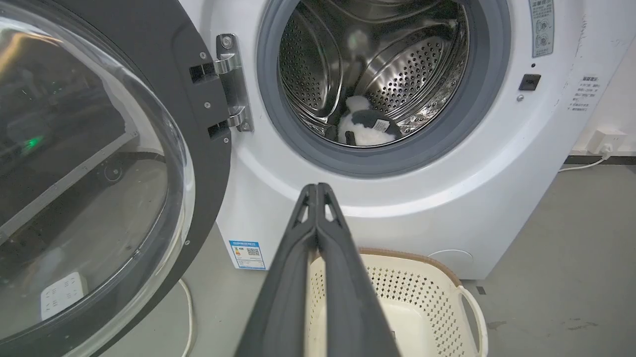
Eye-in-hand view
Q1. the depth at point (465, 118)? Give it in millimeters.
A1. It's roughly 373 millimeters from the lens.

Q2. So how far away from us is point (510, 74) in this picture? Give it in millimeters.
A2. Point (510, 74) sits about 331 millimeters away.

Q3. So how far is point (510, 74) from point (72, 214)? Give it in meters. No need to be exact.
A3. About 0.57 meters.

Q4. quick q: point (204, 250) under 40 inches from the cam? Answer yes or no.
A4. Yes

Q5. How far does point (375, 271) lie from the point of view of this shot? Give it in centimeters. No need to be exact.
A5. I'd say 52 centimeters.

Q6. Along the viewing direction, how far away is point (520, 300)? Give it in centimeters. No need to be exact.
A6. It's about 56 centimeters away.

